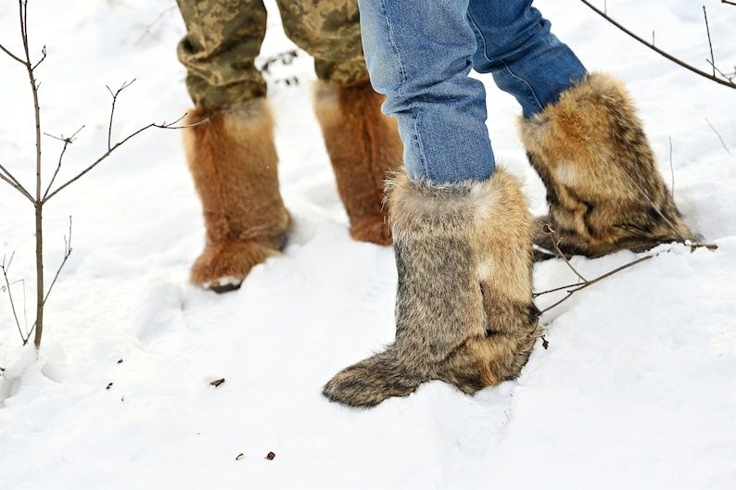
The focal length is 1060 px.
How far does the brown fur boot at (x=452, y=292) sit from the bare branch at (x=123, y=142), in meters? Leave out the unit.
0.66
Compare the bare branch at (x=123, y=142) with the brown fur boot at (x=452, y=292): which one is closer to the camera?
brown fur boot
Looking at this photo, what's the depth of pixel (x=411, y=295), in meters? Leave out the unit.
1.63
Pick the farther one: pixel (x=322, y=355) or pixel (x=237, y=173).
pixel (x=237, y=173)
